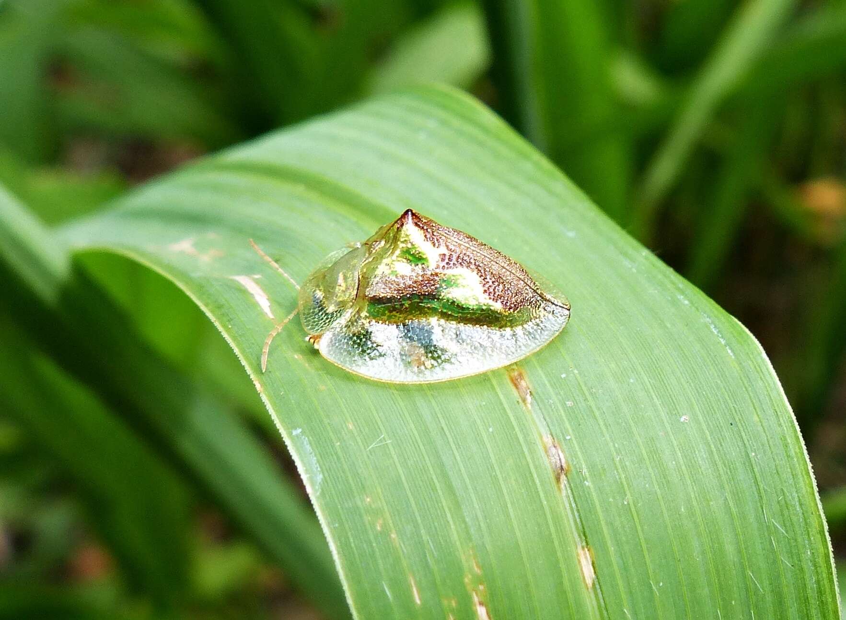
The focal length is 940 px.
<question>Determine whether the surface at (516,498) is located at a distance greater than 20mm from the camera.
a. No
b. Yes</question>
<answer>b</answer>
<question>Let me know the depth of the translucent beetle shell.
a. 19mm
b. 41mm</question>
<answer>b</answer>
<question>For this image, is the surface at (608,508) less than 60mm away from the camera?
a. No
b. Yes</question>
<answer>b</answer>
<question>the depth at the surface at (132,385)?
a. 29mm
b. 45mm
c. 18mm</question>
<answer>b</answer>
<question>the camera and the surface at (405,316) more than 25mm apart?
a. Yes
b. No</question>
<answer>a</answer>
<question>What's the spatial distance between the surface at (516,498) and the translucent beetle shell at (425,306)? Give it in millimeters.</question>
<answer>11mm</answer>
